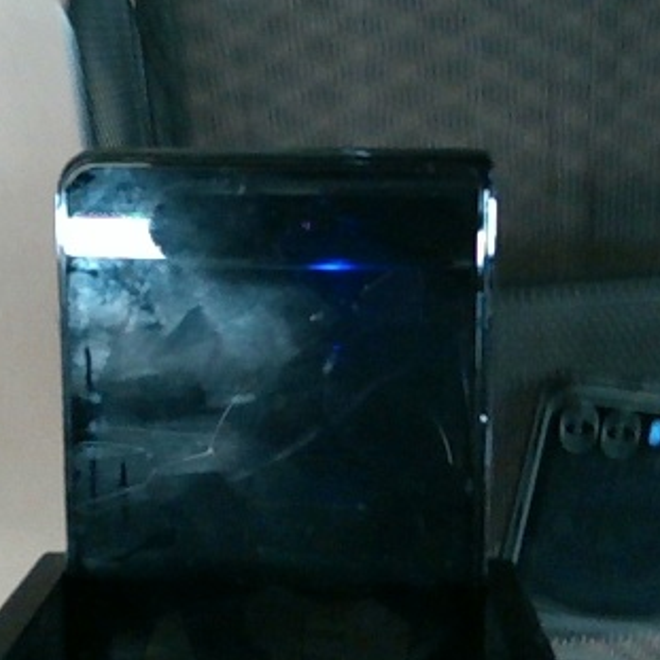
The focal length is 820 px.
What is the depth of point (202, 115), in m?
0.362
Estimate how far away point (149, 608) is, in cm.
13.9
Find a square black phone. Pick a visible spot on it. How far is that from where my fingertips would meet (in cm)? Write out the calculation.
Where the fingertips would meet: at (284, 591), depth ≈ 16.4 cm
Square black phone: at (274, 315), depth ≈ 13.3 cm
Ahead = object depth − fingertip depth = 13.3 − 16.4 = -3.1 cm
Right of the fingertips ≈ 0.1 cm
Down from the fingertips ≈ -5.6 cm
Total distance = √(ahead² + right² + down²) = √((-3.1)² + 0.1² + (-5.6)²) = 6.4 cm
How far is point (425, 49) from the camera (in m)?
0.353
